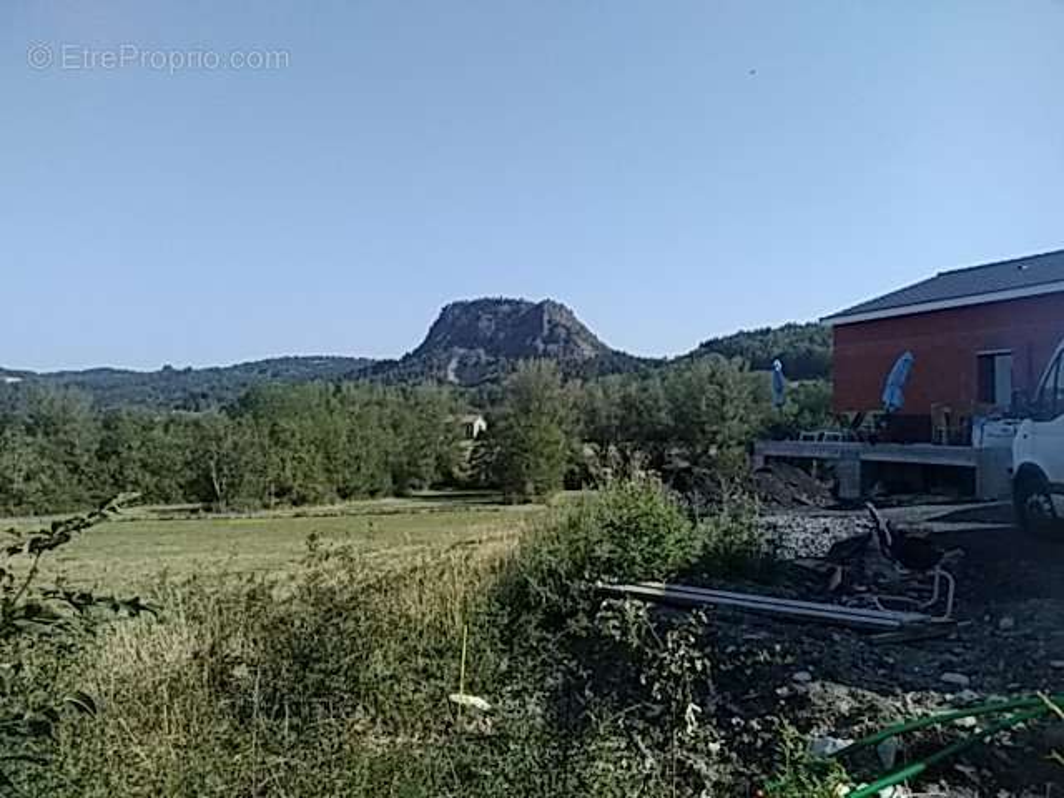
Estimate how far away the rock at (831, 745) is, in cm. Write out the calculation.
Endpoints: (811, 741), (852, 743)
Real size ≈ 17.7 cm
Size in the image = √((852 - 811)² + (743 - 741)²) = 41 px
Focal length ≈ 970 px
Depth = focal length · real size / size in the image = 970 · 17.7 / 41 = 418.8 cm
